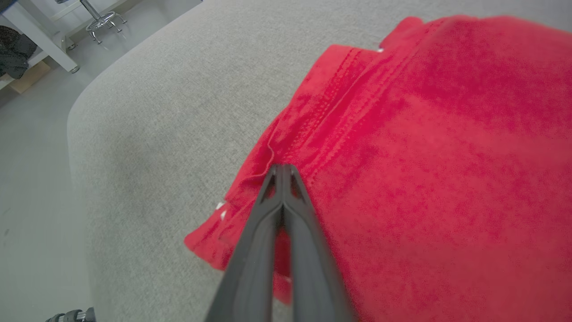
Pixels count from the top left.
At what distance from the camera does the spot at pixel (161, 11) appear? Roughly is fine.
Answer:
It's 2.11 metres away.
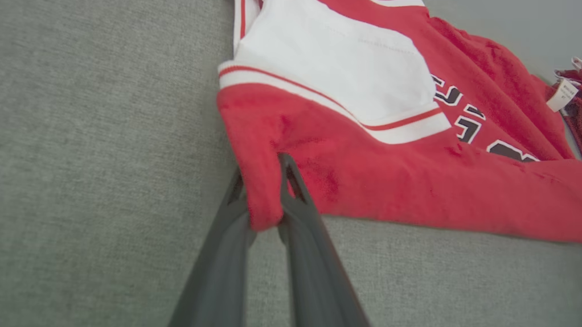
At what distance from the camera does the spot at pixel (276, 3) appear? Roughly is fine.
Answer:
It's 0.17 metres away.
